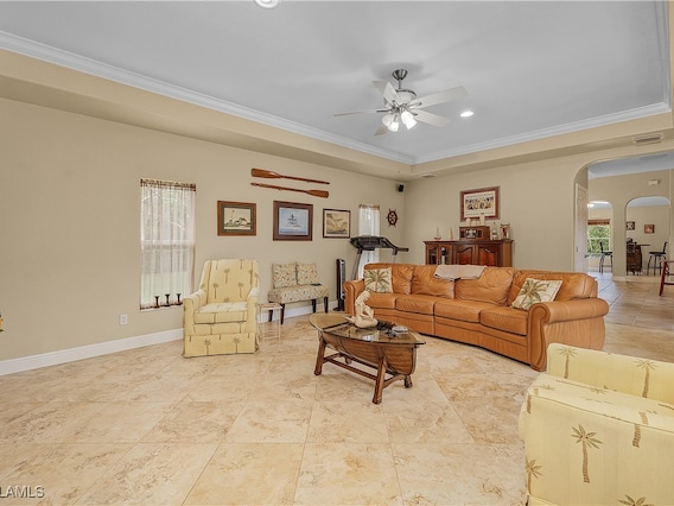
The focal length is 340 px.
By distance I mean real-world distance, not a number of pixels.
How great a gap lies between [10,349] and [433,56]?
483cm

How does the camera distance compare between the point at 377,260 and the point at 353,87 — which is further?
the point at 377,260

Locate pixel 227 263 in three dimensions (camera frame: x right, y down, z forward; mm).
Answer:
(-1403, 130, 4327)

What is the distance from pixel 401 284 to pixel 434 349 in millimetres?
1370

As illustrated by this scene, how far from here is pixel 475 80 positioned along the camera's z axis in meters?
3.47

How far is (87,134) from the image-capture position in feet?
12.0

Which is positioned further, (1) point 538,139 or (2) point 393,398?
(1) point 538,139

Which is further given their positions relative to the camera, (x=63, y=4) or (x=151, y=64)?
(x=151, y=64)

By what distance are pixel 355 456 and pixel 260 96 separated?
12.2 feet

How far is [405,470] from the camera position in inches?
71.2

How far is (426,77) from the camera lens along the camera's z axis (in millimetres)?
3373

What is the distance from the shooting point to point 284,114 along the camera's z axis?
4.47 m

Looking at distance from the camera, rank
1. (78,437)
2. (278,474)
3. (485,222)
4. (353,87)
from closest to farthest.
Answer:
(278,474)
(78,437)
(353,87)
(485,222)

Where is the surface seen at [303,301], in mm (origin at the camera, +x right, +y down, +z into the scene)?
(-552, 797, 5560)

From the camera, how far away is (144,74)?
11.2 ft

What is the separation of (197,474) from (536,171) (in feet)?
20.3

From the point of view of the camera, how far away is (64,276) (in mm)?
3574

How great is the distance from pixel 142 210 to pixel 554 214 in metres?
6.08

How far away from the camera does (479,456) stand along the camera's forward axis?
192 cm

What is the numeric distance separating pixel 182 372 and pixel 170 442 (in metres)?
1.23

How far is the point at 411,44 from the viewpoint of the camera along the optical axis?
2.83 meters

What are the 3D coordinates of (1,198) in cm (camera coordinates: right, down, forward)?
(-317, -51, 323)

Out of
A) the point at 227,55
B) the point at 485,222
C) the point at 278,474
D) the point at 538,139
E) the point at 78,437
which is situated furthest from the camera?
the point at 485,222
